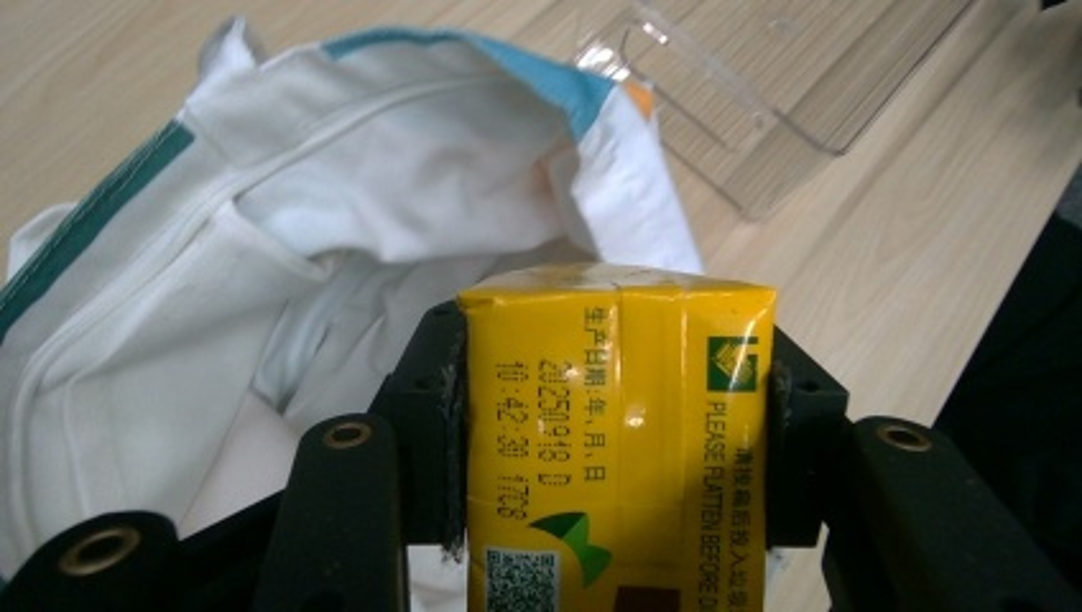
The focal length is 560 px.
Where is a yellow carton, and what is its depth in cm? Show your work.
Pixel: (621, 350)
Edges: (470, 438), (764, 438)
Size in the image = 764 - 470 = 294 px
Real size ≈ 4.0 cm
Depth = focal length × real size / size in the image = 560 × 4.0 / 294 = 7.6 cm
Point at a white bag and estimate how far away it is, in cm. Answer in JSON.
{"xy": [389, 164], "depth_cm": 20.0}
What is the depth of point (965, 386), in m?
0.39
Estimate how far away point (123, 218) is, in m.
0.16
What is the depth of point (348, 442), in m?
0.07
